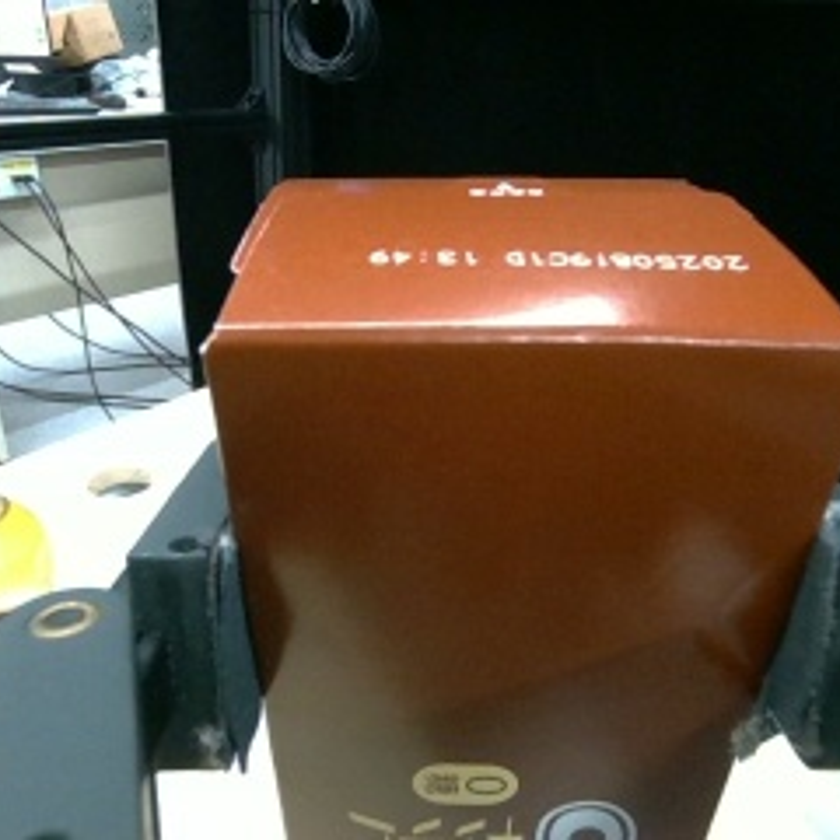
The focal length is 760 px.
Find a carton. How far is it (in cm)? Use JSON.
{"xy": [526, 526], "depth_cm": 7.2}
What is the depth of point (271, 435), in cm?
6.7
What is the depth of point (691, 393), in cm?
6.5
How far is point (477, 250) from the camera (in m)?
0.076
